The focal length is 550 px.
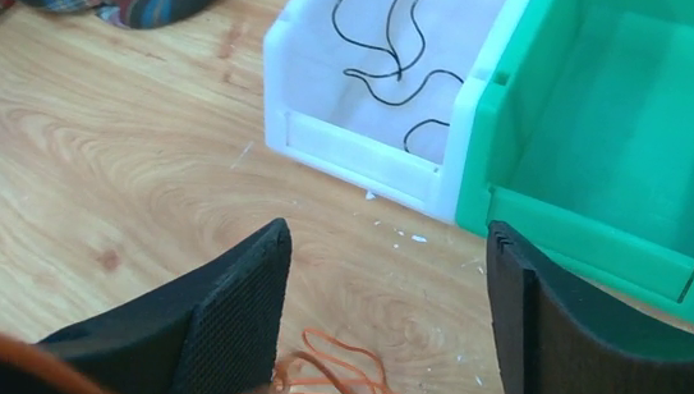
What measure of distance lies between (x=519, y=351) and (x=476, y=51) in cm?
27.0

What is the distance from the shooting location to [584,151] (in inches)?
11.27

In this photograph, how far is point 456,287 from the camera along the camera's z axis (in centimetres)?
28.6

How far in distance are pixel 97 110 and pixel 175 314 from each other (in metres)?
0.376

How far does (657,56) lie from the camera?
291 mm

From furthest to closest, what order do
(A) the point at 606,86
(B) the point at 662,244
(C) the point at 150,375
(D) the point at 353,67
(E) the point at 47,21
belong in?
(E) the point at 47,21 → (D) the point at 353,67 → (A) the point at 606,86 → (B) the point at 662,244 → (C) the point at 150,375

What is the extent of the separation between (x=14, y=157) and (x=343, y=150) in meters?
0.276

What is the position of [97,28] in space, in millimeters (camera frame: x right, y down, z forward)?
(-197, -135, 456)

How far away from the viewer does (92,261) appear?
370mm

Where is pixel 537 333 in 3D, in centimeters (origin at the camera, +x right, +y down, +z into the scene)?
(2.9, 2.1, 8.2)

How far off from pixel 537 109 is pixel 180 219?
227 mm

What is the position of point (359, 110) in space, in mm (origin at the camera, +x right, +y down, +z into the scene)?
(9, -54, 343)

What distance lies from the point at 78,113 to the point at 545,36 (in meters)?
0.341

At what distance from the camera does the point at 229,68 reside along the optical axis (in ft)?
1.296

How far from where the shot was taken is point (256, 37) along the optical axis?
1.308ft

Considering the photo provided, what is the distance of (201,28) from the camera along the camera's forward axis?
1.377 ft

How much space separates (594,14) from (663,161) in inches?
4.04

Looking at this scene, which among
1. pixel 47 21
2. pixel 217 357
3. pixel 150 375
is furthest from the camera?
pixel 47 21

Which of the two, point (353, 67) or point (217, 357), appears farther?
point (353, 67)

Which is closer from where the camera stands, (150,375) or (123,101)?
(150,375)

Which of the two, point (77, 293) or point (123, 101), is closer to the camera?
point (77, 293)

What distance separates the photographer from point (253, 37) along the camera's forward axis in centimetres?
39.9

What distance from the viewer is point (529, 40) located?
235 millimetres
